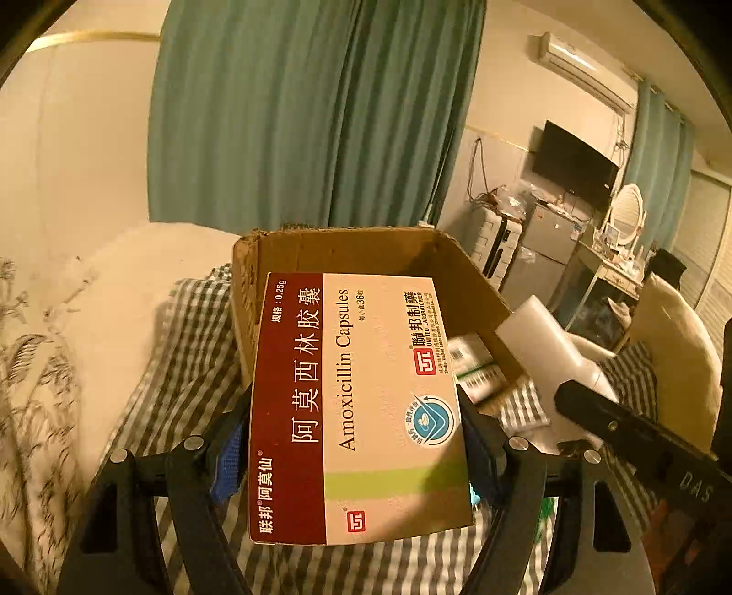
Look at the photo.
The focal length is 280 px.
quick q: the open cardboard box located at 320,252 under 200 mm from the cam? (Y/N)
N
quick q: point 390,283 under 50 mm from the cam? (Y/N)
N
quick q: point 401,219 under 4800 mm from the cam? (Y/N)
Y
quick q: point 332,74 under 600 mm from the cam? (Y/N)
N
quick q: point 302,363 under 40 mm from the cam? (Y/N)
N
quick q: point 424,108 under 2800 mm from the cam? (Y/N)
Y
